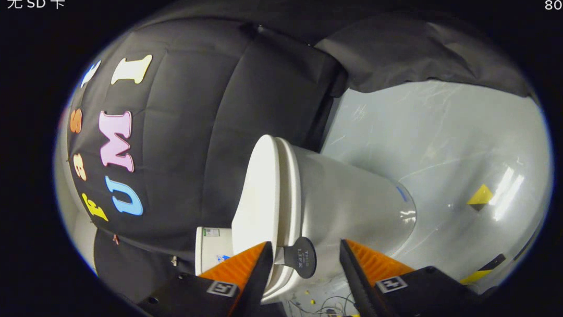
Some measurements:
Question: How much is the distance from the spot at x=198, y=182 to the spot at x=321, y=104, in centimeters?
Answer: I get 87.3 cm.

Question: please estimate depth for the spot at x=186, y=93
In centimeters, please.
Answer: Looks like 63.8 cm.

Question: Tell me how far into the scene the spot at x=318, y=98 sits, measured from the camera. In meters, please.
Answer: The depth is 0.892 m.

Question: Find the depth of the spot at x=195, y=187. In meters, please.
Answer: Close to 0.860 m.

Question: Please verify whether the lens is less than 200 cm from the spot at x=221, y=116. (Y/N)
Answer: Y

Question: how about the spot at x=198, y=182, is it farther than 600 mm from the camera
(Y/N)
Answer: Y

